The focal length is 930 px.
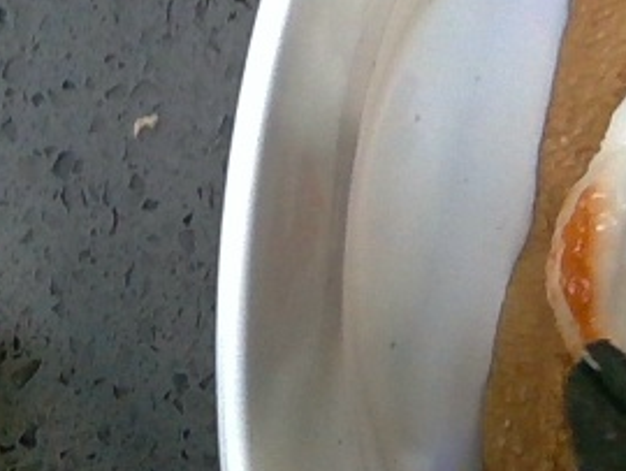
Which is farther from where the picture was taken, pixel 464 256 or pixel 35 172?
pixel 464 256

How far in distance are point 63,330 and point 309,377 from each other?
1.12 inches

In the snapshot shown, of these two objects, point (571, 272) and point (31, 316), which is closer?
point (31, 316)

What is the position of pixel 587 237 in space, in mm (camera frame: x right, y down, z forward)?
(40, 0, 142)

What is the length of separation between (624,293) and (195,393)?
6.5 centimetres

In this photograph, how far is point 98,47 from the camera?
104 mm

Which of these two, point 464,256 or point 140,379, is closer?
point 140,379

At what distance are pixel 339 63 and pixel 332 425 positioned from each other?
0.133 ft

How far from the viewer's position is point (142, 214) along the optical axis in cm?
11.1

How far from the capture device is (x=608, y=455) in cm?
9.7

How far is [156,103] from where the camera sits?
0.111m

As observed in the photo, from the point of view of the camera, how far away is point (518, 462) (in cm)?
15.2

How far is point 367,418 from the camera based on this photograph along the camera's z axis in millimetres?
134

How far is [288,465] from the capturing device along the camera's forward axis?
0.094 m

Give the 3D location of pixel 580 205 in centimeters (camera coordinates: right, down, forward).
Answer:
(3.9, -0.5, 14.4)

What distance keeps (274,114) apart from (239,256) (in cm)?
1.3

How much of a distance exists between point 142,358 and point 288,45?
0.046 m

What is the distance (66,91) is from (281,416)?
0.141 ft

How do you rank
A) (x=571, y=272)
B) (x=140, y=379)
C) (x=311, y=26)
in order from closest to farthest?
1. (x=311, y=26)
2. (x=140, y=379)
3. (x=571, y=272)

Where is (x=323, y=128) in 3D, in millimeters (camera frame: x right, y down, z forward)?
(1, -11, 96)

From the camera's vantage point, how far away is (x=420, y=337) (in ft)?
0.483

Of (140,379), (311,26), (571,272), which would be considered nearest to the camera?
(311,26)

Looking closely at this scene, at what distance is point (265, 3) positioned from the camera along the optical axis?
8.4 cm
